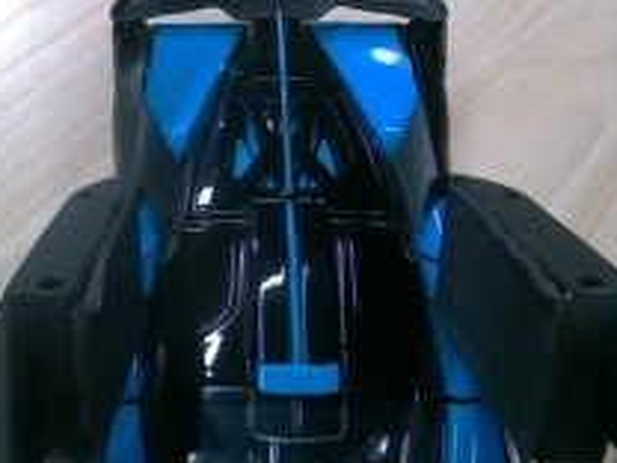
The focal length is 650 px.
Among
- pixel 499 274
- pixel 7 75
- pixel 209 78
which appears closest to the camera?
pixel 499 274

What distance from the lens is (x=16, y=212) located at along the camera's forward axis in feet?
0.449

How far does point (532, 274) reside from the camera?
75mm

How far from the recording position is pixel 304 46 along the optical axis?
0.372 feet

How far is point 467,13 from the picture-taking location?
181 mm

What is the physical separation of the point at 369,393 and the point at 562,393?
0.023 metres

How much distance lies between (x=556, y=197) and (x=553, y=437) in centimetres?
8.9

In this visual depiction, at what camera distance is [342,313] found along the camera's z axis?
89 millimetres

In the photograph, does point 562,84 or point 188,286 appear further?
point 562,84

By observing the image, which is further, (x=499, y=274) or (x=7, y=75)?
(x=7, y=75)

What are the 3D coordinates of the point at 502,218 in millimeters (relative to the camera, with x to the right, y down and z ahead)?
(24, -2, 85)

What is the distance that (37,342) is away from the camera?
0.067 meters

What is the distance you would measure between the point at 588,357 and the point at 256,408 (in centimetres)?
3.8

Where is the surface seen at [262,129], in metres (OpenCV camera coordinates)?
(-0.007, -0.016, 0.101)

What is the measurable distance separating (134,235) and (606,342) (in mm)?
59

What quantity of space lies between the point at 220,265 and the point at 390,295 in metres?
0.024

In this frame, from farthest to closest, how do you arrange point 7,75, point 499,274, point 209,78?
point 7,75 → point 209,78 → point 499,274

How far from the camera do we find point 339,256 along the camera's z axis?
92 millimetres

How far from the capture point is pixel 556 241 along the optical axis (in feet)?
0.261

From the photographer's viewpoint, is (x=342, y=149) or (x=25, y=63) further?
(x=25, y=63)

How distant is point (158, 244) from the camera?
0.095 m

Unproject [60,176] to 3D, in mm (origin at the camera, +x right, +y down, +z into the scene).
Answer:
(-57, -13, 142)

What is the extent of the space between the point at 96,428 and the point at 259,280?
29 millimetres
